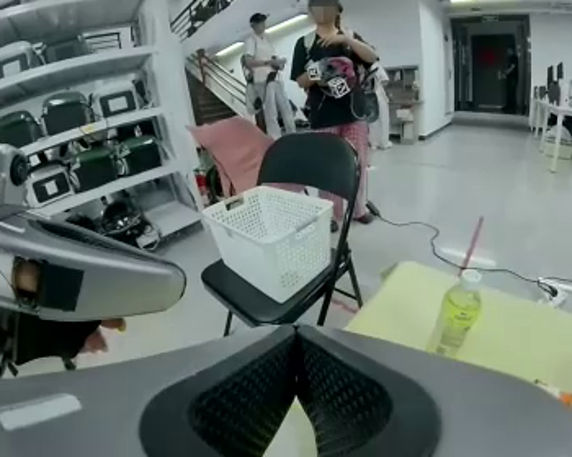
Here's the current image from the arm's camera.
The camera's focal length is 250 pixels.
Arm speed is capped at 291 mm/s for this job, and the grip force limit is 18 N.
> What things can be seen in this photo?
There is a white basket on a black folding chair, a bottle on a yellowish table, shelves of cases, people standing, a staircase and parts of a gripper.
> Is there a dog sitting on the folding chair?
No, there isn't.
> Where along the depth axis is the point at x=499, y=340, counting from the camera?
Approximately 0.40 m.
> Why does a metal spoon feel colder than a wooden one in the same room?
Metal conducts heat away from your hand faster than wood does.
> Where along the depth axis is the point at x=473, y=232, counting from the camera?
Its depth is about 1.39 m.
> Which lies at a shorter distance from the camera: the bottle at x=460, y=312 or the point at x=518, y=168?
Pretty sure it's the bottle at x=460, y=312.
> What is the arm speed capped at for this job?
The arm speed is capped at 291 mm/s.
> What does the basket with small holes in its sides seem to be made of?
White plastic.
